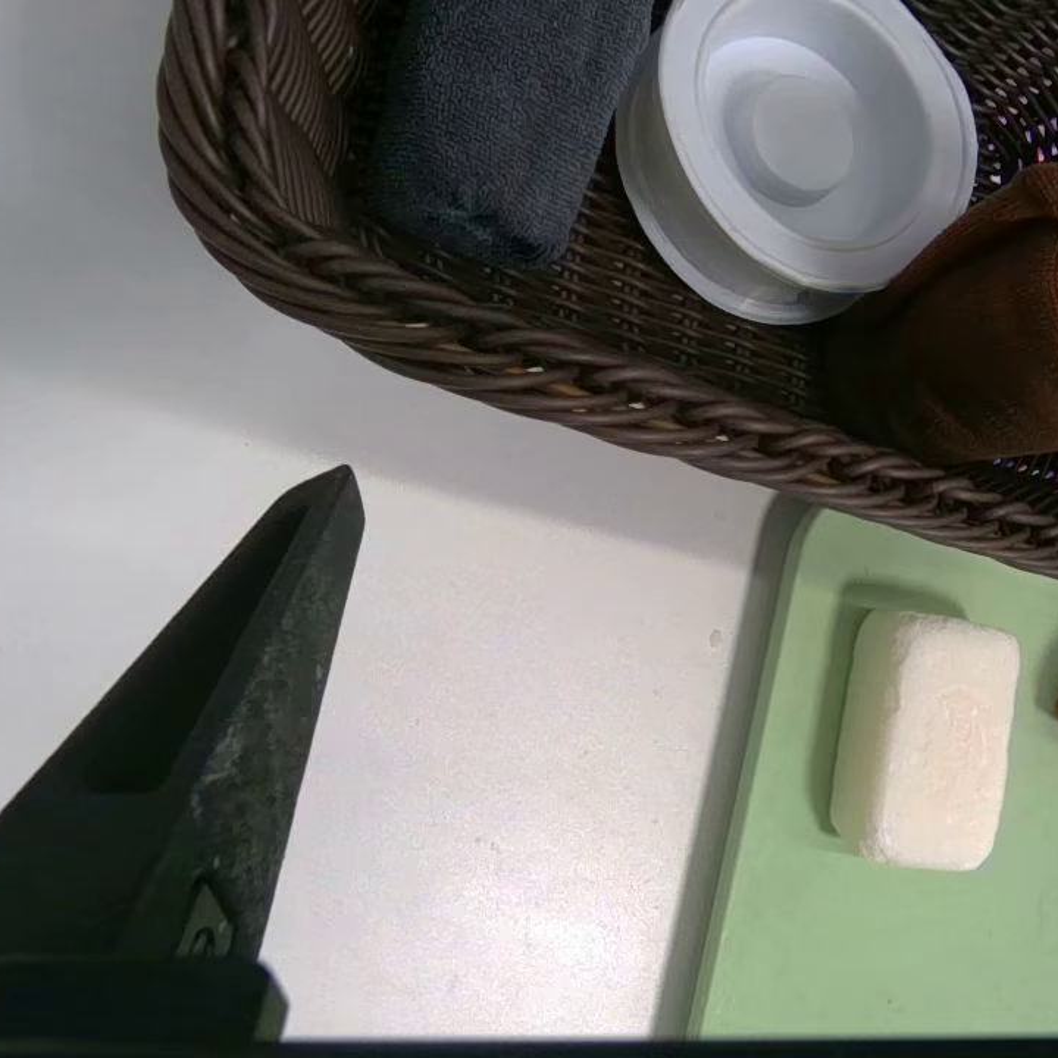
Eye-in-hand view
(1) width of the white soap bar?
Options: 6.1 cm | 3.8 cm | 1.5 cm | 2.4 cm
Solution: 6.1 cm
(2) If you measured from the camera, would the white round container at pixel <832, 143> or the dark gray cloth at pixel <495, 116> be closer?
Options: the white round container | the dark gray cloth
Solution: the dark gray cloth
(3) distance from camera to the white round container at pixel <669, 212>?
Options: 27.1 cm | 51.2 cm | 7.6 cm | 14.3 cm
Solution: 27.1 cm
